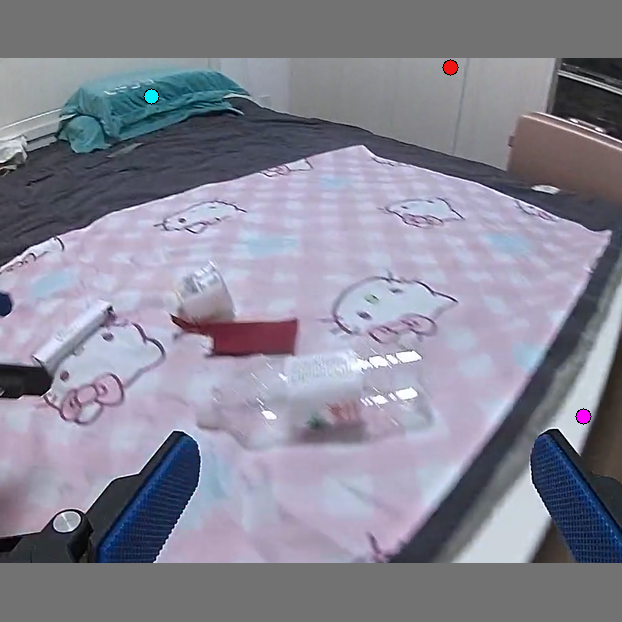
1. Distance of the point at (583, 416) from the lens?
36.7 centimetres
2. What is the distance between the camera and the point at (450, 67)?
164.0 centimetres
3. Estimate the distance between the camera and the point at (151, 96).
140.5 centimetres
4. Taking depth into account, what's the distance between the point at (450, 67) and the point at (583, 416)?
183.1 centimetres
